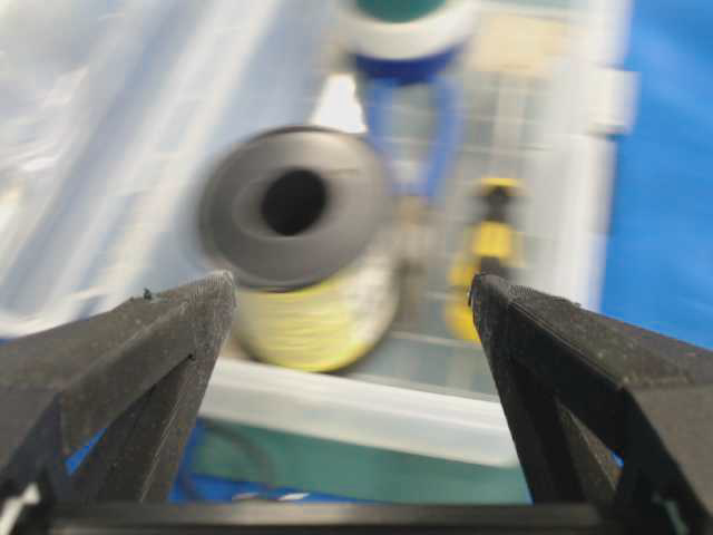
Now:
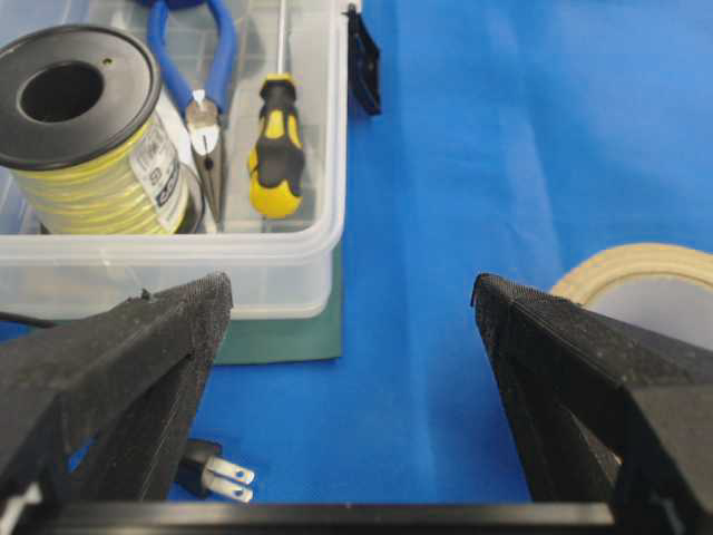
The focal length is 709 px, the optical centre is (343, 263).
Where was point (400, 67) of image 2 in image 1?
[633, 177]
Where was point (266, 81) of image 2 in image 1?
[488, 185]
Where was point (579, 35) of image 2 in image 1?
out of view
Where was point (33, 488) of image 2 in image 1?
on the gripper
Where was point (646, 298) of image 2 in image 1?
out of view
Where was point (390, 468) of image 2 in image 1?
out of view
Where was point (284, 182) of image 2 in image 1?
hidden
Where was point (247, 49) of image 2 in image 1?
[464, 137]
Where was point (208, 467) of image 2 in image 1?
out of view
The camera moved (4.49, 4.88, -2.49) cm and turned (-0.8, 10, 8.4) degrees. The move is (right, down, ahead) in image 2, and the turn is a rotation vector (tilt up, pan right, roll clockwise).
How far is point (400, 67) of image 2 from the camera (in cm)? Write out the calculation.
Same point in image 1: (633, 177)
Lens distortion: small
Corrected for the turn = (633, 177) rotated by (0.8, -10, -8.4) degrees = (482, 141)
Disparity in x = 482 - 400 = 82 px
Pixels from centre = 482 - 343 = 139 px
Depth = (focal length × move right - pixels from centre × move ahead) / disparity = (709 × 4.49 - 139 × (-2.49)) / 82 = (3183.41 - (-346.11)) / 82 = 3529.52 / 82 = 43.0 cm
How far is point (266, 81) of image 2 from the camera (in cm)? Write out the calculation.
Same point in image 1: (488, 185)
Lens distortion: small
Corrected for the turn = (488, 185) rotated by (0.8, -10, -8.4) degrees = (350, 165)
Disparity in x = 350 - 266 = 84 px
Pixels from centre = 350 - 343 = 7 px
Depth = (focal length × move right - pixels from centre × move ahead) / disparity = (709 × 4.49 - 7 × (-2.49)) / 84 = (3183.41 - (-17.43)) / 84 = 3200.84 / 84 = 38.1 cm
